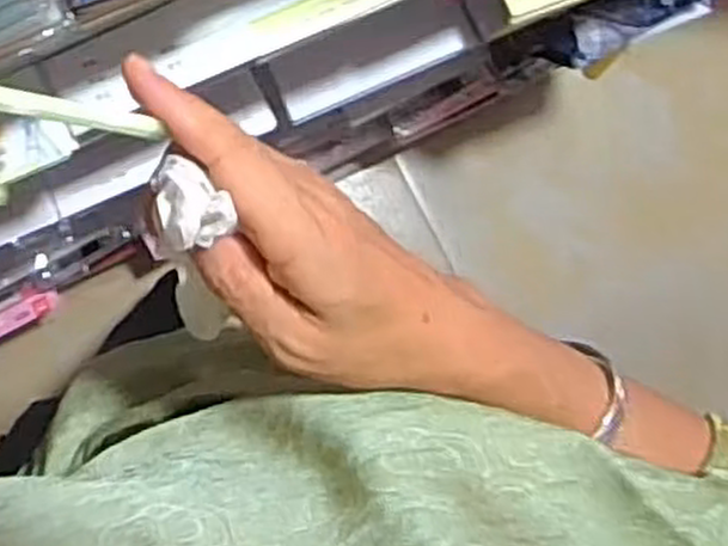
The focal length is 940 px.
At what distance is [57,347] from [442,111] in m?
0.630

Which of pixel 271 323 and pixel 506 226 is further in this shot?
pixel 506 226

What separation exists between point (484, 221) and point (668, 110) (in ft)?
1.042

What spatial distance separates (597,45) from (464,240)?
54.1cm

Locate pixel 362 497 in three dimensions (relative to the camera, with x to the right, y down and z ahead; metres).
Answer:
(-0.003, 0.072, 0.324)

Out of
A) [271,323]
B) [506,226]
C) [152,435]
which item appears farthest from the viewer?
[506,226]

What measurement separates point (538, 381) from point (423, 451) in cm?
6.2

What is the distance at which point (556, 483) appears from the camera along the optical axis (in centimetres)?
33.2

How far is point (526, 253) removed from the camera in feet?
5.043

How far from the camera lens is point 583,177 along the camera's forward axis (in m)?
1.530

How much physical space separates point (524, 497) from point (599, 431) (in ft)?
0.268

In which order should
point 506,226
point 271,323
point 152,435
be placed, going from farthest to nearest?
point 506,226, point 152,435, point 271,323

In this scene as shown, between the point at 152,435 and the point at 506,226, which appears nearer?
the point at 152,435

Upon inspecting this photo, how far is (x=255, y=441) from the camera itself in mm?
375

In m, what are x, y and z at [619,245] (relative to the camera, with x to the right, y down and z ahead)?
(0.377, -0.050, 1.572)

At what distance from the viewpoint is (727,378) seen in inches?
62.39

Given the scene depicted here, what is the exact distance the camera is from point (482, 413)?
0.357 metres

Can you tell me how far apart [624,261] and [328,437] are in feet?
4.248

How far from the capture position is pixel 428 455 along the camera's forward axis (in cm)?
33.6

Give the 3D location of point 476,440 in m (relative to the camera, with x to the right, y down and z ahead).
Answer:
(0.035, 0.055, 0.345)

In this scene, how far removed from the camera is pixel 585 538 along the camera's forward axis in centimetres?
31.7

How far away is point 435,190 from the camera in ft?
4.817
